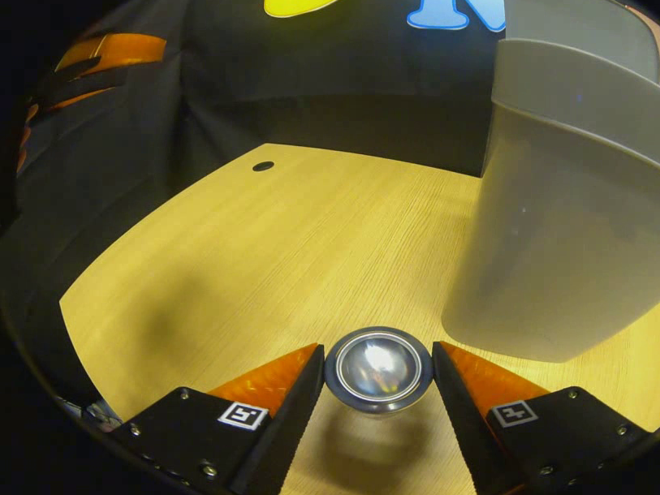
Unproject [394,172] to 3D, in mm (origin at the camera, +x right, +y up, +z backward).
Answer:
(125, 169, -479)

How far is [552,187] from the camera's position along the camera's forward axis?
0.263 feet

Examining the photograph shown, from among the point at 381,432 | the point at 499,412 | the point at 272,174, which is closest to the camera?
the point at 499,412

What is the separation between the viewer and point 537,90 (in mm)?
58

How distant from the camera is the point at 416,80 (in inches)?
14.94

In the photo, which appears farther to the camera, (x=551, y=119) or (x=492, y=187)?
(x=492, y=187)

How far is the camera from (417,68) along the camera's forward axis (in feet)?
1.175

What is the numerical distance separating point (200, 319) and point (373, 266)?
228 mm

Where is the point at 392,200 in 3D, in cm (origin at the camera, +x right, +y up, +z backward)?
(10.0, 8.6, -40.4)

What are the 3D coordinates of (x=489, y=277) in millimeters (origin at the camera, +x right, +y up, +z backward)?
(101, -24, -143)

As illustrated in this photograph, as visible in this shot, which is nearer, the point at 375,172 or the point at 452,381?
the point at 452,381

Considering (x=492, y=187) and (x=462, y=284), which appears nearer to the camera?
(x=492, y=187)

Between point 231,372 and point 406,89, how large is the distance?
0.582 m

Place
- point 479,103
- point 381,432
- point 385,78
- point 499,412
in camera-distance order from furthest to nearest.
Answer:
point 385,78, point 479,103, point 381,432, point 499,412

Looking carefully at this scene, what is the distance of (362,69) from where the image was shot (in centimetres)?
41.3

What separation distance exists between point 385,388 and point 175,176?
3.128 ft

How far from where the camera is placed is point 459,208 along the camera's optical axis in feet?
1.197

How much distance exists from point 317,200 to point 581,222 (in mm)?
389

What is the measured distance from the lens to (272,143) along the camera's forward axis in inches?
26.52

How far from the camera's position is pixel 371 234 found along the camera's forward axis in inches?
13.85

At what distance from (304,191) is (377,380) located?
1.330 ft

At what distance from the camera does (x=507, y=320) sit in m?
0.155

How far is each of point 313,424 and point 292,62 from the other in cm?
73.0
